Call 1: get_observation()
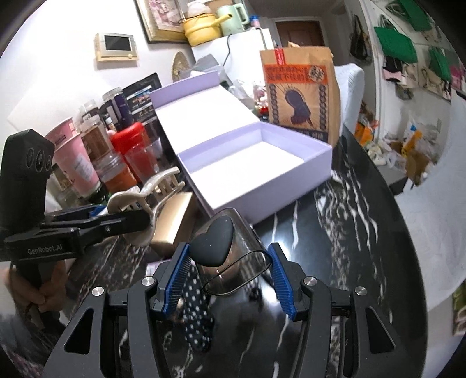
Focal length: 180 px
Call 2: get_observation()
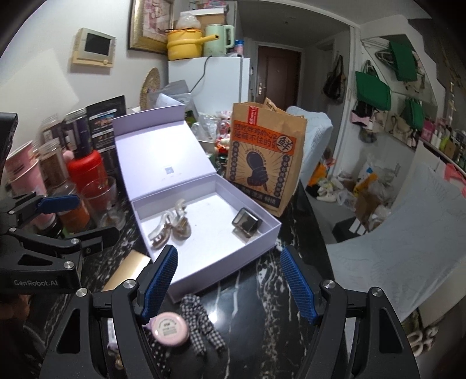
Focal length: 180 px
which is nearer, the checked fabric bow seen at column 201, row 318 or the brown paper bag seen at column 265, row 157 The checked fabric bow.
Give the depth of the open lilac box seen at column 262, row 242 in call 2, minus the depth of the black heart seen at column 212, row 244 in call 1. 20.0 cm.
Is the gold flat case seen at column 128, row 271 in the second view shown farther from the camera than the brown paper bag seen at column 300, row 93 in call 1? No.
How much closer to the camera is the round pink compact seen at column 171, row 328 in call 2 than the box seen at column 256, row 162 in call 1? 19.5 cm.
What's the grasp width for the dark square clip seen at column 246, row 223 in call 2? ~5.0 cm.
